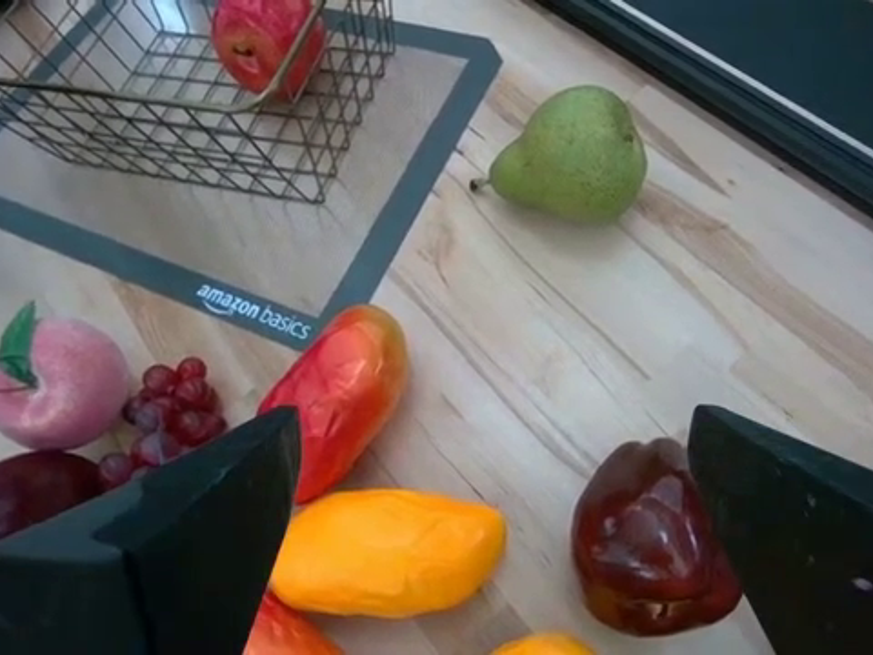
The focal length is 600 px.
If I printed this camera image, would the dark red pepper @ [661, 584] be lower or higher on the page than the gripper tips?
In the camera image, the dark red pepper @ [661, 584] appears lower than the gripper tips.

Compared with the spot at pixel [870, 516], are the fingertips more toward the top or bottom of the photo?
The fingertips are closer to the top edge than the spot at pixel [870, 516].

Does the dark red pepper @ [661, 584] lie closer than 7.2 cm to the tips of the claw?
No.

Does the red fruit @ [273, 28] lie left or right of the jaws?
Looks like left.

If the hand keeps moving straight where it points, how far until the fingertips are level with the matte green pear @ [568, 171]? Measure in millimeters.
Estimated 255 mm.

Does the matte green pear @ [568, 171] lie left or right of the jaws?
For the matte green pear @ [568, 171], it's right.

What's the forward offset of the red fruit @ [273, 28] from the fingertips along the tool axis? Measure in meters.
Close to 0.345 m.

